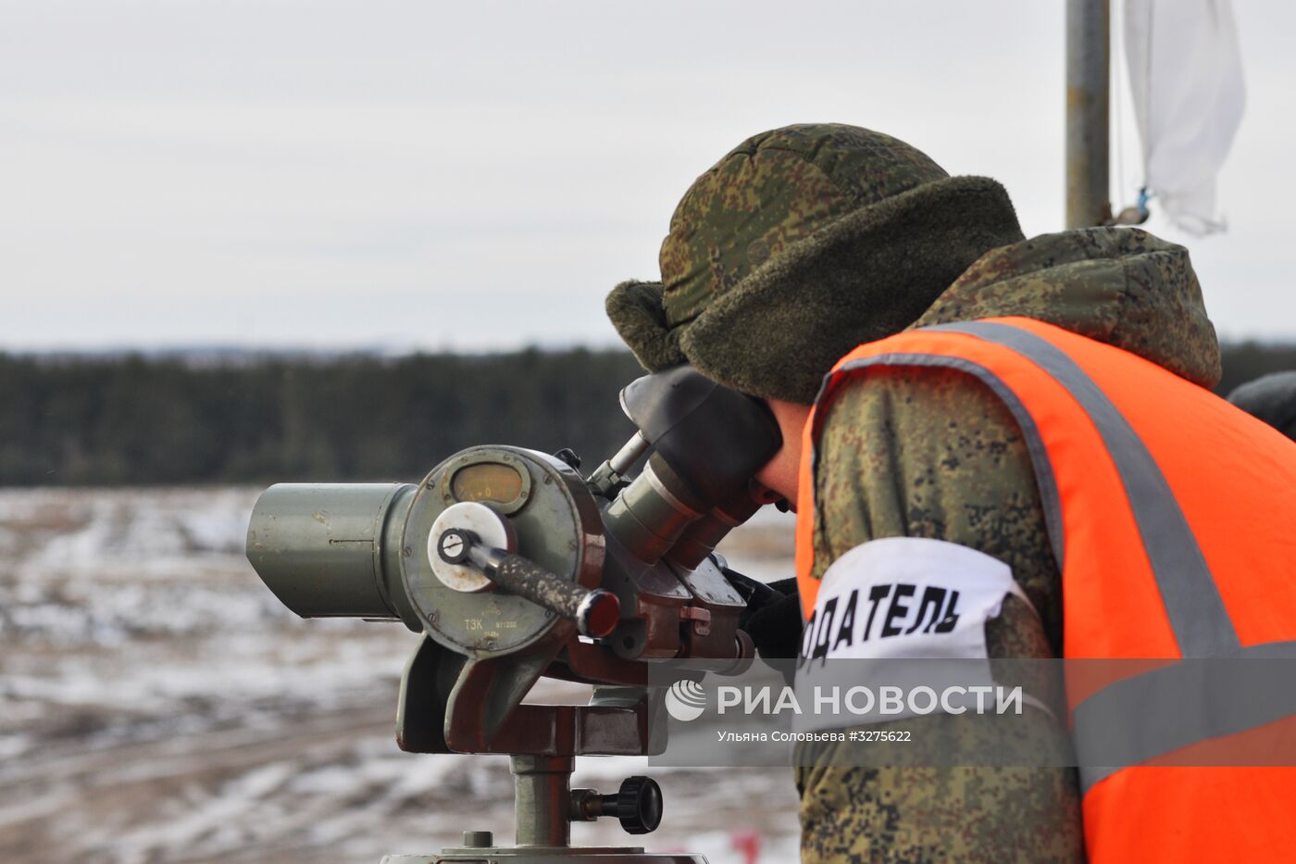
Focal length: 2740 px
Query: What's the minimum gripper opening that fits around the round dial on device at (483,533) in cm? No need to be exact. Return JSON.
Result: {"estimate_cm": 7}
Query: Looking at the picture, what's the actual width of the cylindrical lens housing at (333,547) in cm? No need to be exact. Return JSON.
Result: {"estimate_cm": 12}
Query: Guess how far the cylindrical lens housing at (333,547) is from the lens. Use cm. No need to be exact. Return JSON.
Result: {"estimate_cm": 227}
Query: Tell me the actual length of the fur ear flap on hat at (825,290). Use cm. No need to be exact. Return JSON.
Result: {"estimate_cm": 27}
Query: Need depth of the camouflage winter hat at (805,256) from the camera. Use cm. No need to be exact. Return JSON.
Result: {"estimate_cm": 185}
Query: What is the longest measurement of the camouflage winter hat at (805,256) in cm? No need to be exact. Return JSON.
Result: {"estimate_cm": 28}
Query: What distance is the black glove at (770,614) from the camera at in cm? No need to be exact. Return JSON.
Result: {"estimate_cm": 242}
